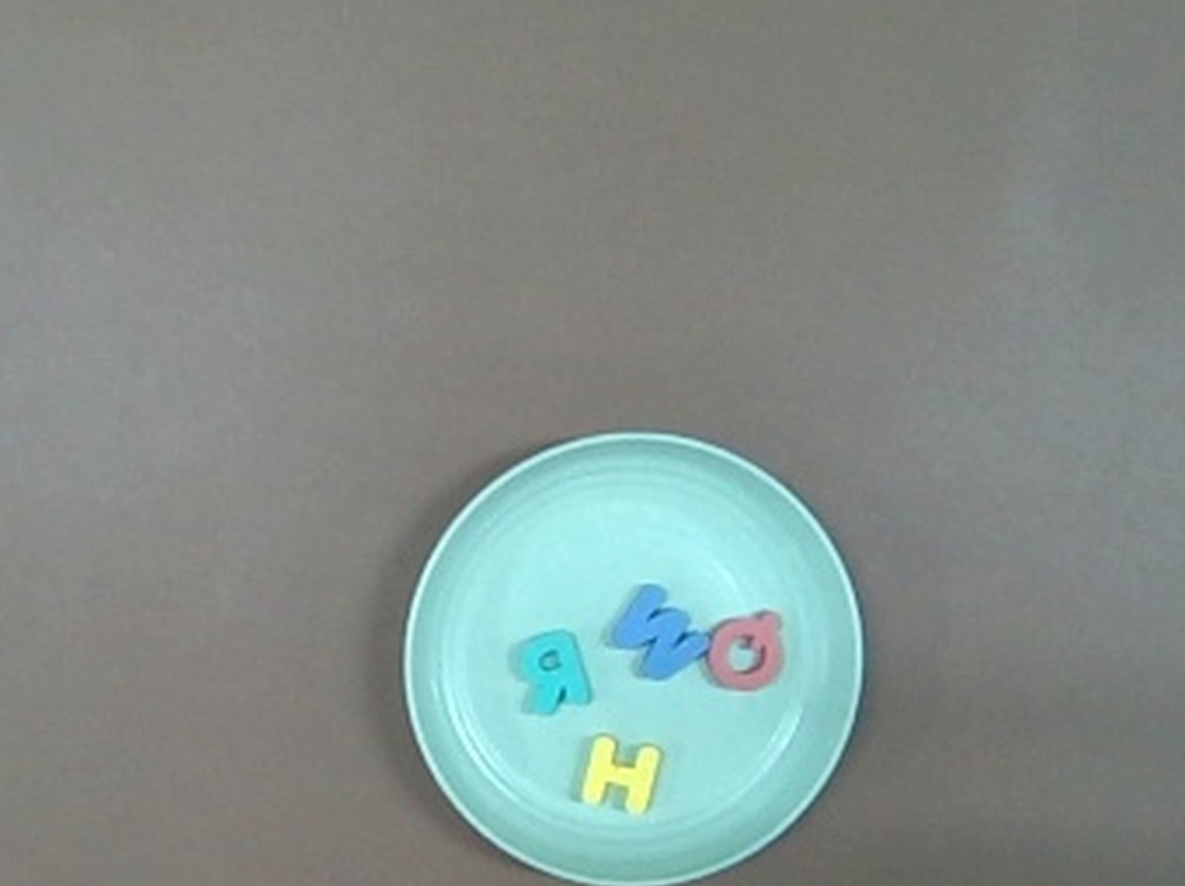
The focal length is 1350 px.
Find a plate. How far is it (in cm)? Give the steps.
Pixel: (630, 637)
Edges: (404, 661), (860, 661)
Apparent size = 860 - 404 = 456 px
Real size ≈ 20.0 cm
Depth = focal length · real size / apparent size = 1350 · 20.0 / 456 = 59.2 cm
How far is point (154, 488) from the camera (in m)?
0.612
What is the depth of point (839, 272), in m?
0.598
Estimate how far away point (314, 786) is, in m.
0.623
